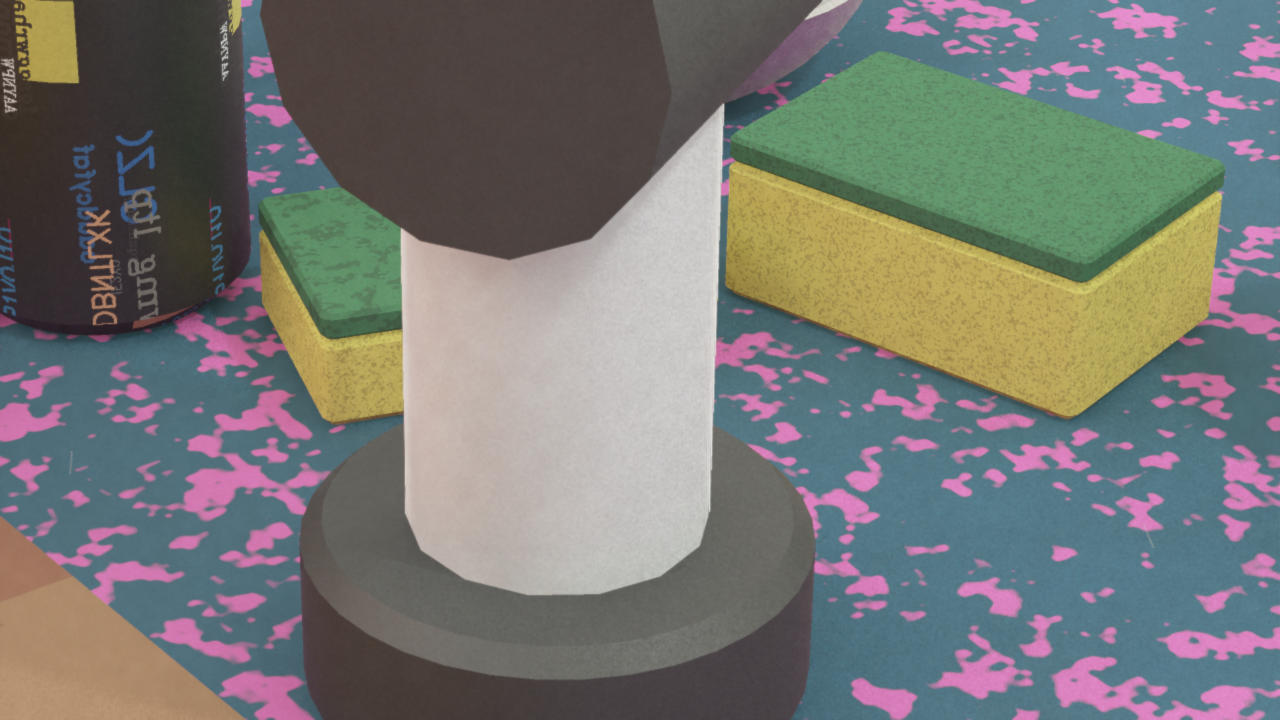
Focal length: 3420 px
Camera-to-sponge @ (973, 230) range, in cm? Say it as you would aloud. Seventy centimetres
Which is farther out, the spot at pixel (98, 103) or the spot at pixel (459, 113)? The spot at pixel (98, 103)
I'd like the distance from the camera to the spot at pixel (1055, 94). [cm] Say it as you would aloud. Eighty-five centimetres
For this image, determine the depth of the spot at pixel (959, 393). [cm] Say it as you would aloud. Seventy-two centimetres
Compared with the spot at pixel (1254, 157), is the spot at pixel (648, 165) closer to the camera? Yes
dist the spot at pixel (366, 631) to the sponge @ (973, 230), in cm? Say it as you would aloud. Eighteen centimetres
